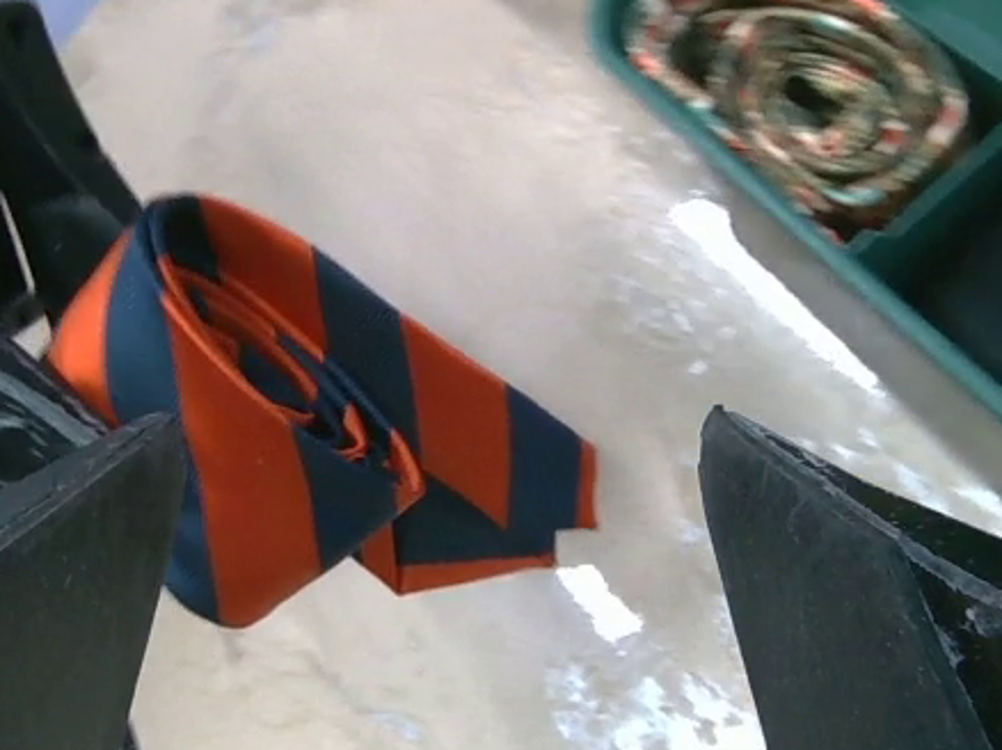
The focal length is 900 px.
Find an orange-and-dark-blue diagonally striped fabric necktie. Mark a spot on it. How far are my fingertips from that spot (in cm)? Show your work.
Where the fingertips would meet: at (437, 431), depth: about 14.9 cm
Orange-and-dark-blue diagonally striped fabric necktie: at (344, 435), depth: about 20.8 cm
Ahead = object depth - fingertip depth = 20.8 - 14.9 = 5.9 cm
Right of the fingertips: about -2.2 cm
Down from the fingertips: about 0.8 cm
Straight-line distance = sqrt(ahead^2 + right^2 + down^2) = sqrt(5.9^2 + (-2.2)^2 + 0.8^2) = 6.3 cm
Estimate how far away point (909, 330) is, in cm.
20.5
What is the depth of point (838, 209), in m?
0.244
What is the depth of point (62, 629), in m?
0.102
